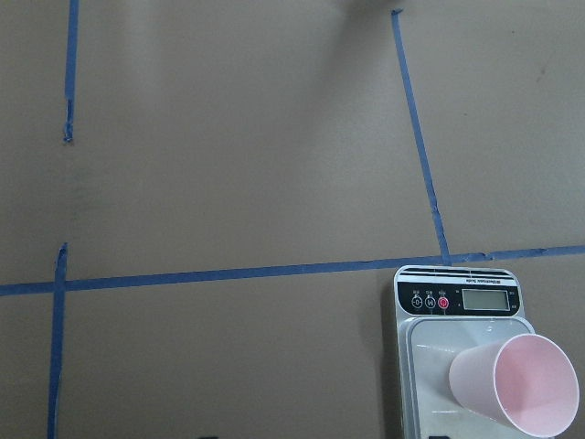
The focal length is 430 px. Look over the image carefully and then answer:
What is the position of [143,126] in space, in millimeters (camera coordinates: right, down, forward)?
(-161, -102, 457)

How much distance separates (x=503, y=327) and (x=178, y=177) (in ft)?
1.216

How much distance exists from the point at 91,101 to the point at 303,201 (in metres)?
0.251

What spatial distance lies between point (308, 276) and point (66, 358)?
0.237m

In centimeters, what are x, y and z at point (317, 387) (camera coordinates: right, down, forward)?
(2.4, 16.0, 41.3)

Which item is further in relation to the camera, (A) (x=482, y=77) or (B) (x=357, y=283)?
(A) (x=482, y=77)

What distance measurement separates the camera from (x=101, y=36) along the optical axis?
479 millimetres

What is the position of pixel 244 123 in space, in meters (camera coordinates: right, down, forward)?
(-0.055, -0.112, 0.481)

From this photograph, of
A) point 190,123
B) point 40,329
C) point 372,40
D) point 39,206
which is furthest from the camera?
point 372,40

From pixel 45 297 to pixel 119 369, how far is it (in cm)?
9.5

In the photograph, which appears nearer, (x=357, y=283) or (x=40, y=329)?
(x=40, y=329)

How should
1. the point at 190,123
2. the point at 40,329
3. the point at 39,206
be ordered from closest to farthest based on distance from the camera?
the point at 40,329, the point at 39,206, the point at 190,123

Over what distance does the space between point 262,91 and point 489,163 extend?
294mm

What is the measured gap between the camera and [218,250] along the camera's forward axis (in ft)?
1.423

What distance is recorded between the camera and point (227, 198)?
1.481 ft

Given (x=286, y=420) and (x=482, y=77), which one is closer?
(x=286, y=420)

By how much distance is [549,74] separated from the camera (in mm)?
598

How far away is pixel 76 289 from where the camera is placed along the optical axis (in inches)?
15.62

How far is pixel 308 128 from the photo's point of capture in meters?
0.496

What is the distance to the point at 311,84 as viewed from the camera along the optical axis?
514 millimetres

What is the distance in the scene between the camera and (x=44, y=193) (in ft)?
1.367

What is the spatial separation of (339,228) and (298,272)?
0.068 metres

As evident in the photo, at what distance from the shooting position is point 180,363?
39.5 centimetres
